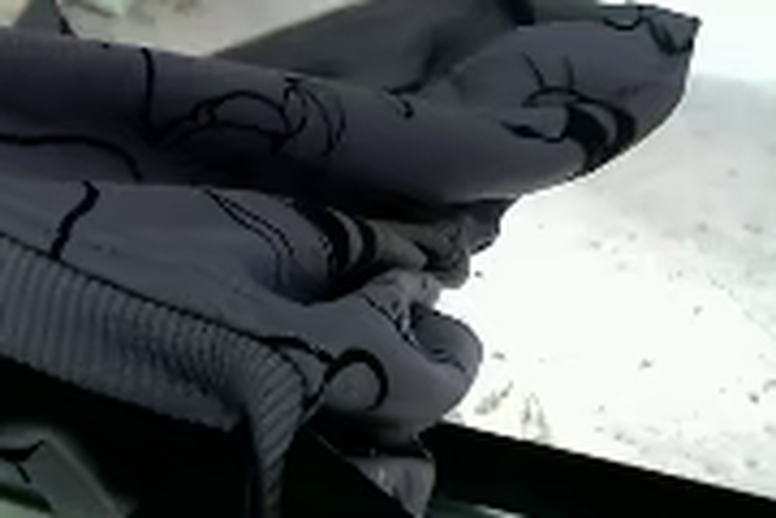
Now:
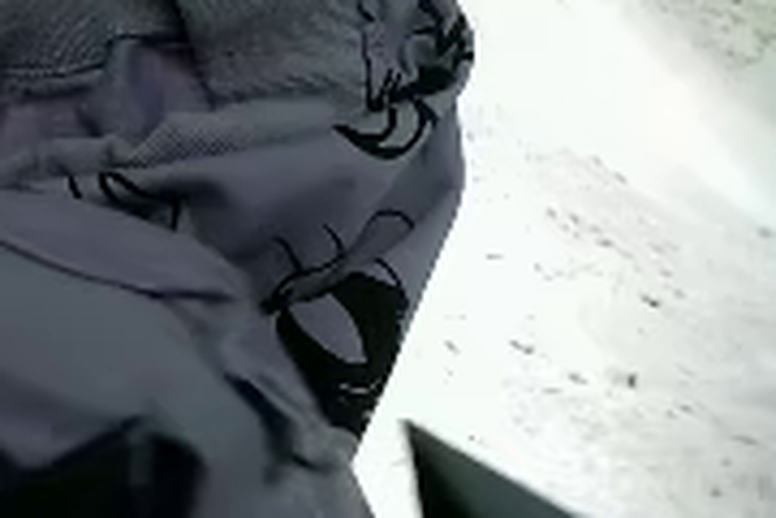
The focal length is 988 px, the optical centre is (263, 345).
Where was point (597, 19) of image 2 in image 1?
out of view
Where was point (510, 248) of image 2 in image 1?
[745, 180]
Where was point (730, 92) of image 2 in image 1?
out of view
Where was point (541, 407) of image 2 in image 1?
[763, 283]
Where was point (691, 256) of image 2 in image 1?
out of view
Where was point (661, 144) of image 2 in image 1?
out of view
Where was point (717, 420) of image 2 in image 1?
out of view
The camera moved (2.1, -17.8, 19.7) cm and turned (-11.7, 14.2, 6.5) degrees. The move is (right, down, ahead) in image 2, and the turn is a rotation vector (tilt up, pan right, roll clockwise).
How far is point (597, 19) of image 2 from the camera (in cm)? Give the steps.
Same point in image 1: out of view, so can't triangulate
Estimated depth ~ 31.4 cm
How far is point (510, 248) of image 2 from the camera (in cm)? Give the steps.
Same point in image 1: (745, 180)
Lens distortion: small
With the camera's turn undone = (745, 180) rotated by (11.7, -14.2, -6.5) degrees = (456, -55)
Shift in y = -55 - 248 = -303 px
Pixels from centre = -55 - 345 = -400 px
Depth = (focal length * move down - pixels from centre * move ahead) / shift = (988 * (-17.8) - (-400) * 19.7) / (-303) = (-17586.4 - (-7880)) / (-303) = -9706.4 / (-303) = 32.0 cm
